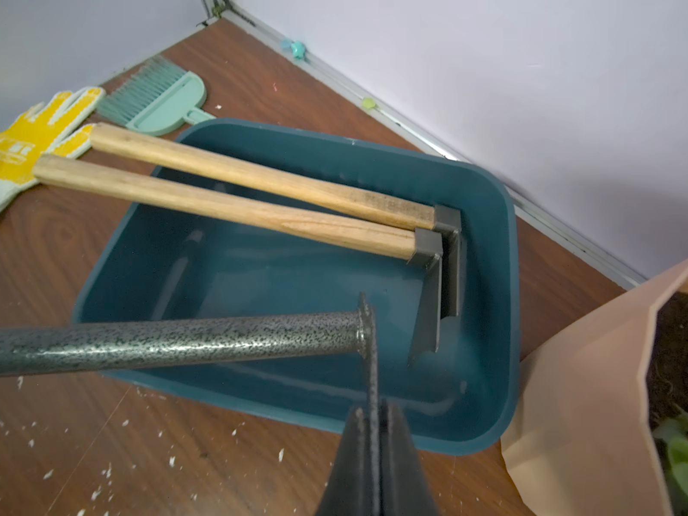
1. Let me know the depth of the point at column 598, row 443. No need to be exact. Tell me briefly.
5in.
2. Let me know the depth of the point at column 189, row 169. No need to be exact. Tell me briefly.
12in.
3. Let me know the depth of the point at column 60, row 247. No need to be exact. Tell me briefly.
14in.
4. Let me know the depth of the point at column 279, row 462. No need to be exact. Tell me briefly.
10in.
5. Let me know the depth of the point at column 465, row 419. No need to be exact. Tell me briefly.
10in.
6. Let me know the depth of the point at column 343, row 461. No need to be exact. Tell me briefly.
3in.
7. Not the pixel distance, the real one: how far is the point at column 629, row 465 from the point at column 279, row 462? No need to be exact. Tell me briefly.
Best guess: 10in.
